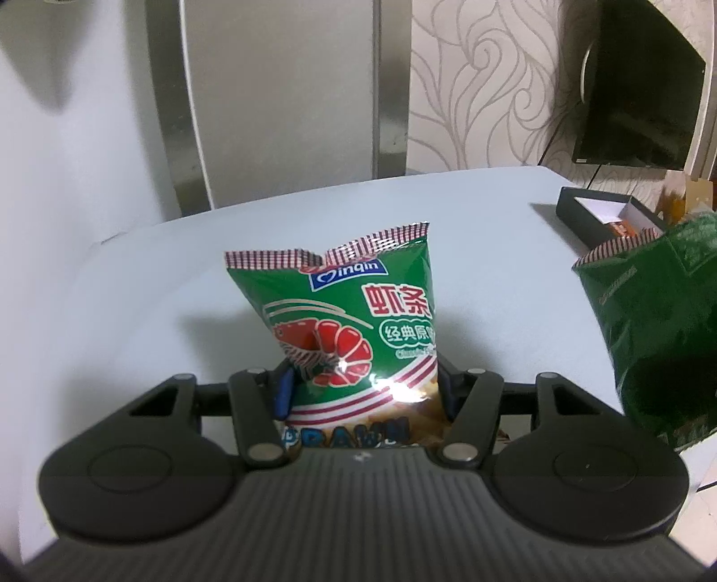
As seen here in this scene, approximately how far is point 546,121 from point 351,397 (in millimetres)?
801

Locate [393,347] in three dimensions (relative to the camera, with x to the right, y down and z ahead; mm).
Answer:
(10, 23, 106)

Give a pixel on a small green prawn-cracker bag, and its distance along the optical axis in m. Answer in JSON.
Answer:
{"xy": [345, 313], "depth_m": 0.111}

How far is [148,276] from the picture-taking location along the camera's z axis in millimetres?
296

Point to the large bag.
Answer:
(659, 323)

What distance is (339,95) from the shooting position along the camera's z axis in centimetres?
44.1

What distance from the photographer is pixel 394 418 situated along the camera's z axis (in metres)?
0.098

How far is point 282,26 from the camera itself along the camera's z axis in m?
0.350

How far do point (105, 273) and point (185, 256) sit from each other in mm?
111

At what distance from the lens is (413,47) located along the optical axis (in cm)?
46.5

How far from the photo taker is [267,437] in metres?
0.066

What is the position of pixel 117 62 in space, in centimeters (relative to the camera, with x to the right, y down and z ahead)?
(-37.0, -32.3, 31.4)

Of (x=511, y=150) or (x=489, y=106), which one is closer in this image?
(x=489, y=106)

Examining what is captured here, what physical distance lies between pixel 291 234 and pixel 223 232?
3.33 inches

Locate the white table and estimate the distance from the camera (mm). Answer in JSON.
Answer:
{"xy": [157, 313], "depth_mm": 256}

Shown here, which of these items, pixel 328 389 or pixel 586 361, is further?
pixel 586 361

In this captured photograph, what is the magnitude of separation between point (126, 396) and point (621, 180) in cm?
132.6

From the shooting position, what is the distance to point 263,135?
444mm

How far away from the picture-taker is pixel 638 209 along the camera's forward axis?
38.3 centimetres

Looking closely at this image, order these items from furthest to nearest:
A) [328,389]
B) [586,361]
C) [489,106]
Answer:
[489,106]
[586,361]
[328,389]
